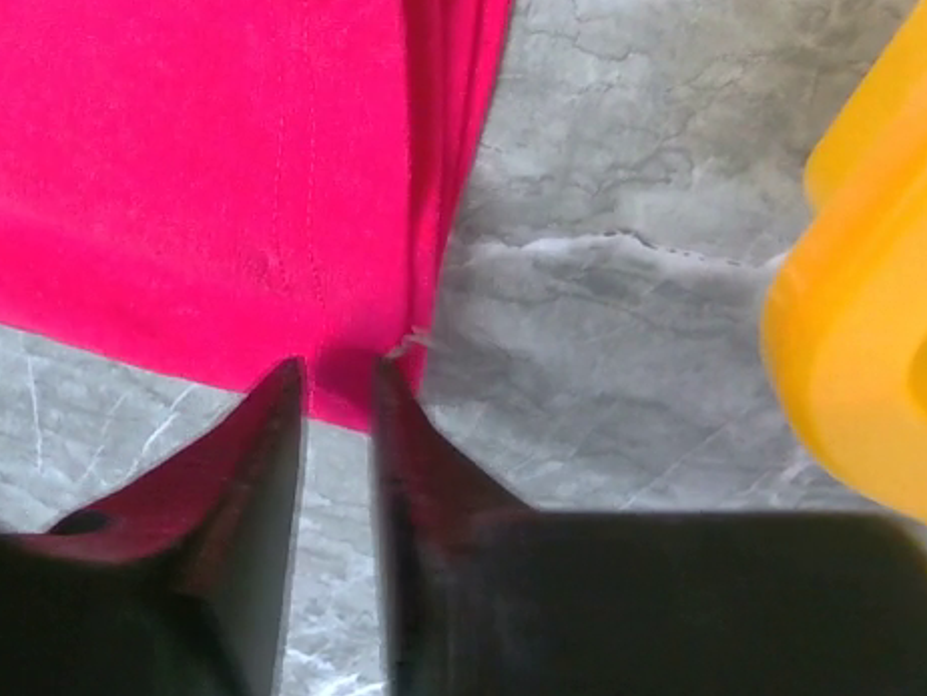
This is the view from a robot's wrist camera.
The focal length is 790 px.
| the crimson cloth at pixel (113, 79) depth value | 14.9cm |
| the crimson cloth at pixel (113, 79) offset from gripper (L/R) | 4.2cm left |
